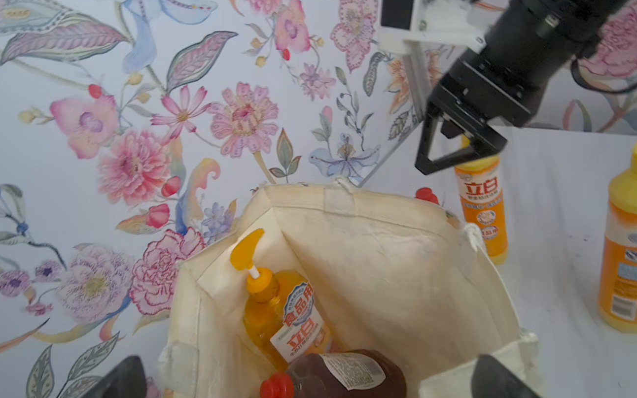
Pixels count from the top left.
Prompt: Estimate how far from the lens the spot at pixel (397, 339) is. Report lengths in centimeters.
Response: 42.0 cm

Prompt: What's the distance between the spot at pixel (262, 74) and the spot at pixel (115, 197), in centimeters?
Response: 33.6 cm

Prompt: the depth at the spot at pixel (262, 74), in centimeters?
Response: 64.7 cm

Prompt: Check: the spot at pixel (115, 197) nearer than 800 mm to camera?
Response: yep

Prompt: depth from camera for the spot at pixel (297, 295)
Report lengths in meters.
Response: 0.389 m

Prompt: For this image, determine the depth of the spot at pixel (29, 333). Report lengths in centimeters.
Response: 48.4 cm

